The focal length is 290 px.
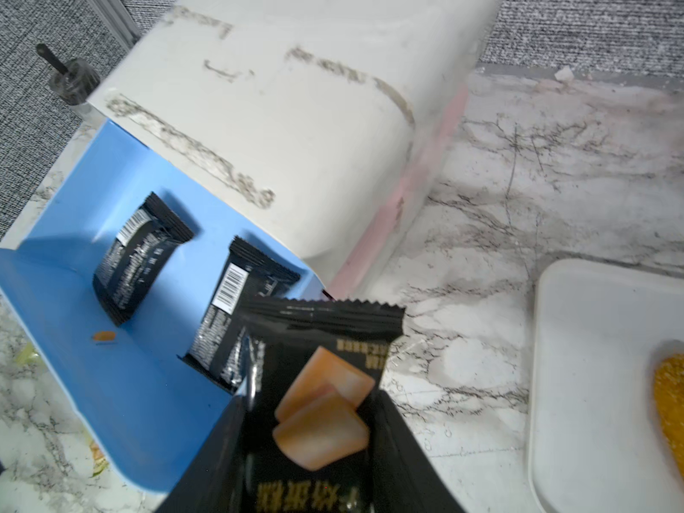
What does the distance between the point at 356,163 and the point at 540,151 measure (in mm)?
353

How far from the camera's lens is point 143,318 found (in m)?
0.194

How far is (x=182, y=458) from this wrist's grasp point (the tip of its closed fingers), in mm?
90

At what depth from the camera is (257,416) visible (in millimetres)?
70

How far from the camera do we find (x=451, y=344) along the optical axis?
1.043 feet

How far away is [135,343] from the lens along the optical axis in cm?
18.3

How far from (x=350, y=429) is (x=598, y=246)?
380mm

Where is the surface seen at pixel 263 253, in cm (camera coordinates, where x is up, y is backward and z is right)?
(0.2, -19.3, -5.5)

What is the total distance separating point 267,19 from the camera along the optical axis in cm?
16.3

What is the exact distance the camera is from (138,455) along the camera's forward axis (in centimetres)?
12.1

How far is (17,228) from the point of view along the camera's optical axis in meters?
0.416

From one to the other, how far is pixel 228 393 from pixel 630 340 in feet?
1.185

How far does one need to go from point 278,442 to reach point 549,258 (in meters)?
0.360

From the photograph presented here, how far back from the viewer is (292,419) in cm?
7.1

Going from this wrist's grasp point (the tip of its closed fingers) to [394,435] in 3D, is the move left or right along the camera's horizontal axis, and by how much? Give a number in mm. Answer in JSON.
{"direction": "right", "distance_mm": 25}

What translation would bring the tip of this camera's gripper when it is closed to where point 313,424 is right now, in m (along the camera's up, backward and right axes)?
(0.010, 0.024, 0.004)

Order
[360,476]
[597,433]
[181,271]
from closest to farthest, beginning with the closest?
1. [360,476]
2. [181,271]
3. [597,433]

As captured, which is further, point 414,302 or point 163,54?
point 414,302

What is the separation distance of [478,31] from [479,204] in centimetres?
22.5

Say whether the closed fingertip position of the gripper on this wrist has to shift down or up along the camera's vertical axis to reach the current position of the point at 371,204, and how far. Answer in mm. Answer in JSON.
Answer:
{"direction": "up", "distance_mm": 74}

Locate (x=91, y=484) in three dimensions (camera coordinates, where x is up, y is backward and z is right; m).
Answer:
(-0.236, -0.290, -0.277)

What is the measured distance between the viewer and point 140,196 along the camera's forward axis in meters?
0.220

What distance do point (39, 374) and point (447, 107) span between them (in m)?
0.541

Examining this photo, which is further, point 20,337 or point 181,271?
point 20,337

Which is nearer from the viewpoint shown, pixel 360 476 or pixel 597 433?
pixel 360 476

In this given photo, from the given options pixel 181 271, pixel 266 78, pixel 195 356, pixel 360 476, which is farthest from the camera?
pixel 181 271

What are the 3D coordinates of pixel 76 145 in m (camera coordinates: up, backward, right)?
(0.188, -0.462, -0.485)
